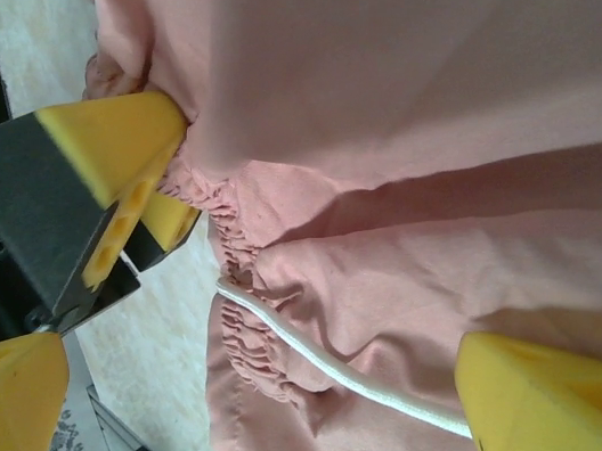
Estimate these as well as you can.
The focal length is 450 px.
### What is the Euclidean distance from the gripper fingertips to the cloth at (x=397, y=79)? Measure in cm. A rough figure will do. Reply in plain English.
It measures 7 cm.

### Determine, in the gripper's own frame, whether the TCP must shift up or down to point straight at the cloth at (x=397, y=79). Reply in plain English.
It's up.

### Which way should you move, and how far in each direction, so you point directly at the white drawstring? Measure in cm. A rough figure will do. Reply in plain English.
Roughly 4 cm right and 2 cm down.

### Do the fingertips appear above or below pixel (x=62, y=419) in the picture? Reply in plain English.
The fingertips appear above pixel (x=62, y=419) in the picture.

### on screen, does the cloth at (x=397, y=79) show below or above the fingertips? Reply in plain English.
In the image, the cloth at (x=397, y=79) is above the fingertips.

